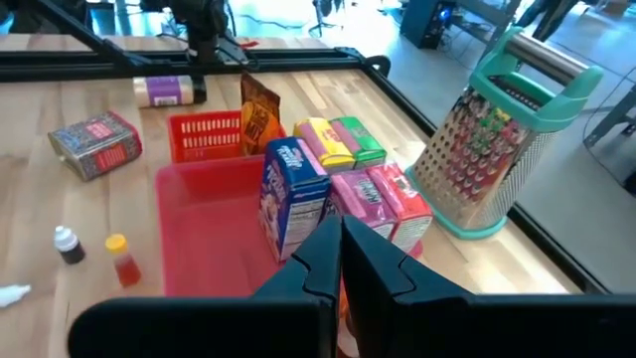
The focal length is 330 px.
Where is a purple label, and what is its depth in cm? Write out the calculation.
Location: (164, 89)
Endpoints: (149, 91), (180, 89)
Size in the image = √((180 − 149)² + (91 − 89)²) = 31 px
Real size ≈ 4.8 cm
Depth = focal length × real size / size in the image = 330 × 4.8 / 31 = 51.1 cm
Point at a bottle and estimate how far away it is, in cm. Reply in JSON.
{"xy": [129, 273], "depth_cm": 31.7}
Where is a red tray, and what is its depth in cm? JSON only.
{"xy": [220, 263], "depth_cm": 36.2}
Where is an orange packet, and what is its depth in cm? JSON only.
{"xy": [259, 98], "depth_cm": 43.0}
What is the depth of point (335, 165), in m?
0.329
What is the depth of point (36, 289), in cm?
30.8
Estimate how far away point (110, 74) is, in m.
0.576
